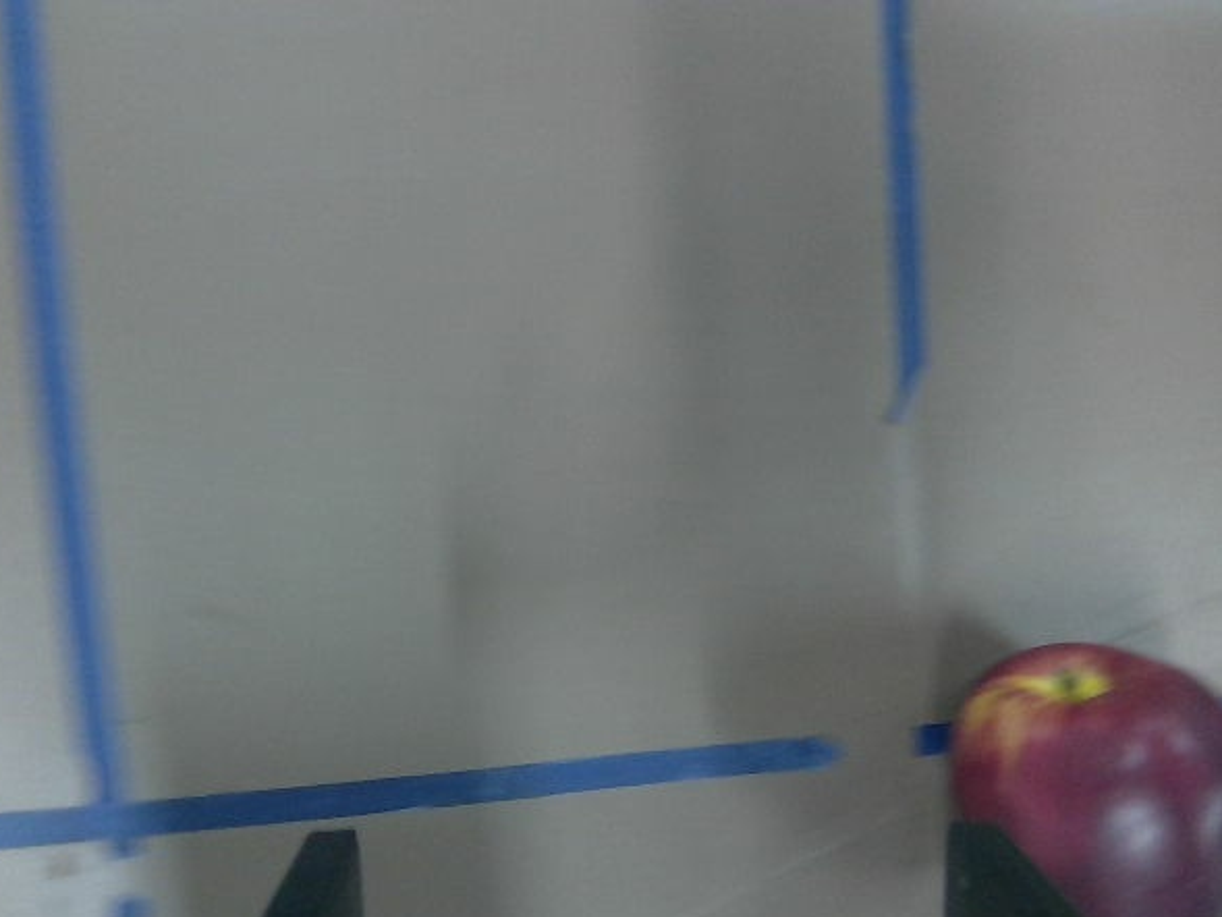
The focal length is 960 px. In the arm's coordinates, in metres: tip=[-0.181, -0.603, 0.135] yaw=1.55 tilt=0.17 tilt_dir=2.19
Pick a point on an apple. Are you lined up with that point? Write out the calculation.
Apple: pixel (1090, 752)
Spot straight below the gripper: (555, 682)
Gap right in the image ≈ 0.148 m
Gap up in the image ≈ -0.019 m
Image right, in the arm's axes = (cos(yaw), sin(yaw)) = (cos(1.55), sin(1.55)) = (0.021, 1.000)
Image up, in the arm's axes = (-sin(yaw), cos(yaw)) = (-1.000, 0.021)
Move = gap right × image right + gap up × image up = 0.148 × (0.021, 1.000) + (-0.019) × (-1.000, 0.021) = (0.022, 0.148) m
Goal = tip + move = (-0.181, -0.603) + (0.022, 0.148) = (-0.159, -0.455) m
Distance to move = √(0.022² + 0.148²) = 0.150 m
Lined up (within 0.02 m)? 0.150 ≥ 0.02, so no
